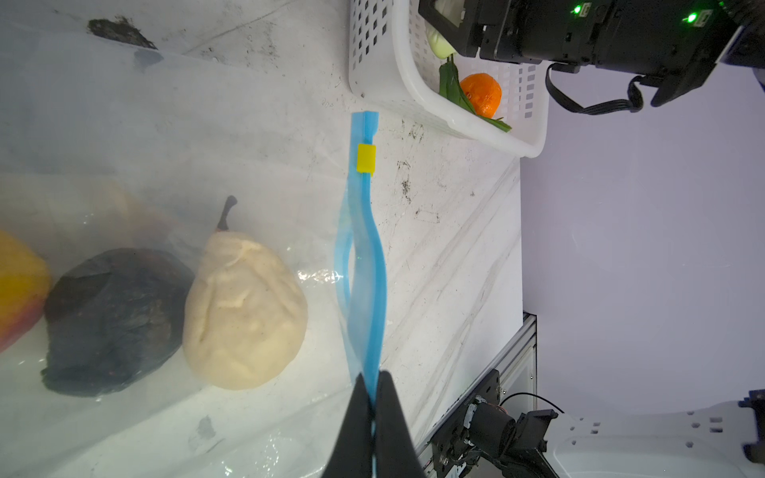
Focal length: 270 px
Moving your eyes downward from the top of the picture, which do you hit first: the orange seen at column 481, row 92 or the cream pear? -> the orange
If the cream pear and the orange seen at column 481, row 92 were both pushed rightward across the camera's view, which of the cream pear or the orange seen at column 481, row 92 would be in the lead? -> the orange
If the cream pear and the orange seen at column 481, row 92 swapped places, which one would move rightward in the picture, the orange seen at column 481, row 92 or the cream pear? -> the cream pear
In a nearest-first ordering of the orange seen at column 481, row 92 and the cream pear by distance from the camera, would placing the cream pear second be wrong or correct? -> wrong
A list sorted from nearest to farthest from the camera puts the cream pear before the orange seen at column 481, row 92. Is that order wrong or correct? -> correct
